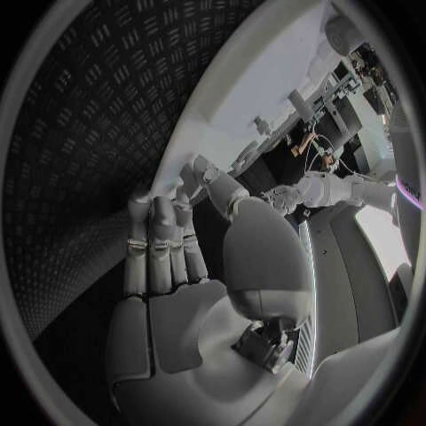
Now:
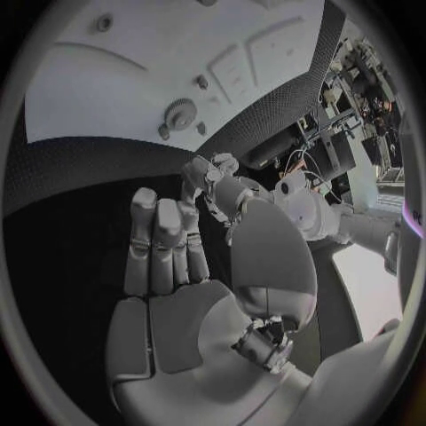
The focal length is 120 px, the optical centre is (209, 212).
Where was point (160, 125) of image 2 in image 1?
[232, 163]
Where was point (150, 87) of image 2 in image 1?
[240, 146]
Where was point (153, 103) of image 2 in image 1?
[236, 153]
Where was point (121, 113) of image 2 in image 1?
[218, 166]
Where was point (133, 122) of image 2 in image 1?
[221, 168]
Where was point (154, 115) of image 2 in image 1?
[233, 159]
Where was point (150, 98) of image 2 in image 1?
[237, 151]
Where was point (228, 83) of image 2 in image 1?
[276, 124]
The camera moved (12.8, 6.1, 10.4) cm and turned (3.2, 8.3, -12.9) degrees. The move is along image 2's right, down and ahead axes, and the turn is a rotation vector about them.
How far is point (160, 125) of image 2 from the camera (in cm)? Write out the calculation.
In image 1: (232, 163)
Lens distortion: too large to triangulate
Depth ≈ 19.3 cm
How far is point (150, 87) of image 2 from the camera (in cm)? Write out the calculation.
In image 1: (240, 146)
Lens distortion: too large to triangulate
Depth ≈ 11.7 cm
